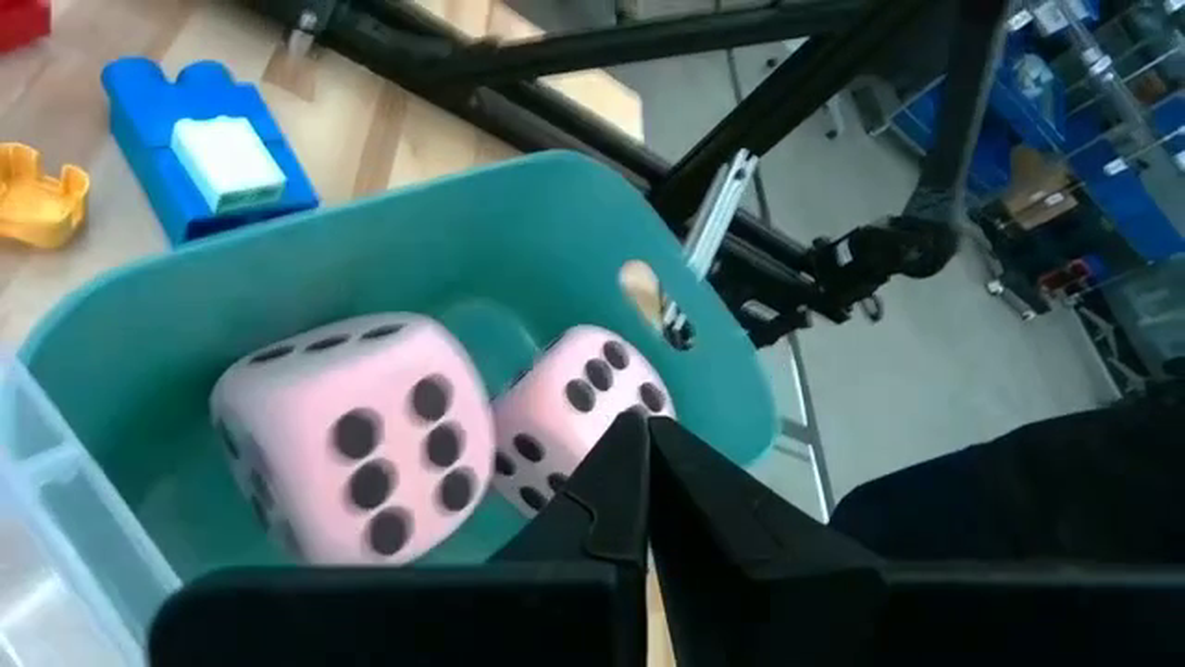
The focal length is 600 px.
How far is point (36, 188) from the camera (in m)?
0.247
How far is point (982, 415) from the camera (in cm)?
294.1
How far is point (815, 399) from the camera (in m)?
2.127
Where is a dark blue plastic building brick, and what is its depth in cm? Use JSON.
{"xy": [154, 102], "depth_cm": 27.9}
